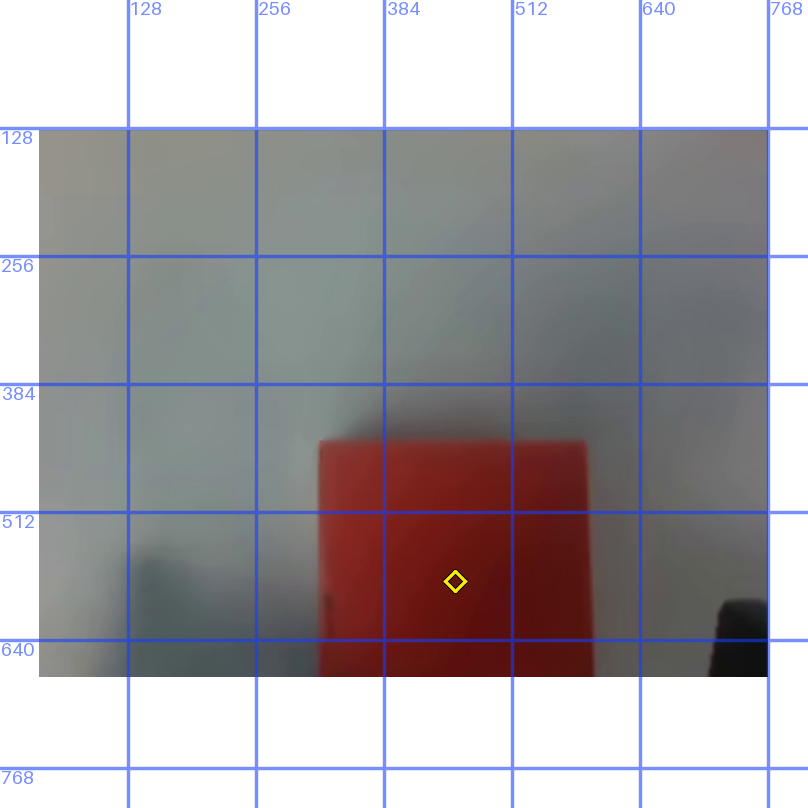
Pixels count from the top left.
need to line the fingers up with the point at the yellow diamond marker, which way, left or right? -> Right
